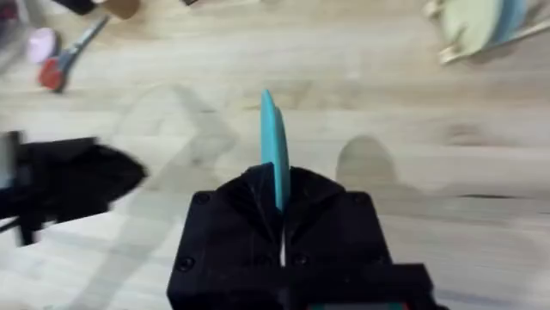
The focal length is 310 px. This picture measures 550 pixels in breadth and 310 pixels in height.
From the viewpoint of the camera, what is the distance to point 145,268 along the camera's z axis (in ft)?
1.66

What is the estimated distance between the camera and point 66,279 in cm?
55.9

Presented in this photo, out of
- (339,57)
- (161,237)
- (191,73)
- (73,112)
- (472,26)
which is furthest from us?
(73,112)

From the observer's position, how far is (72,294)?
0.55 metres

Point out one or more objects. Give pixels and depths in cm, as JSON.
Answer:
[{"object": "cream-yellow plate", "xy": [472, 20], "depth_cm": 34.3}, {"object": "dish rack", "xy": [455, 52], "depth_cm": 39.2}, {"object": "pale blue plate", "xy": [513, 15], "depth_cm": 30.2}]

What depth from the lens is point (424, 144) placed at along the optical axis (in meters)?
0.40

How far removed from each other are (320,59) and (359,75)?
63mm

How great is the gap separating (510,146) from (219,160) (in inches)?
15.12

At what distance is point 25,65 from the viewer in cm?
71.6

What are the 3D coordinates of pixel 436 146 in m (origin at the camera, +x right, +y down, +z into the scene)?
(0.195, -0.004, 0.390)

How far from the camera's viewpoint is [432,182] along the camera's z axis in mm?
385

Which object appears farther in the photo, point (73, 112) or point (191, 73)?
point (73, 112)

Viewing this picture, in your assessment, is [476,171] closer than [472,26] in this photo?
No

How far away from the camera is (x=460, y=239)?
1.203 feet

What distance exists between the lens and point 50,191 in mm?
284

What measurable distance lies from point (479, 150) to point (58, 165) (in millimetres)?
462

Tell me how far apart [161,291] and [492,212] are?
0.47 m

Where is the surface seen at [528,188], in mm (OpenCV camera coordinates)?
(279, 42, 351)
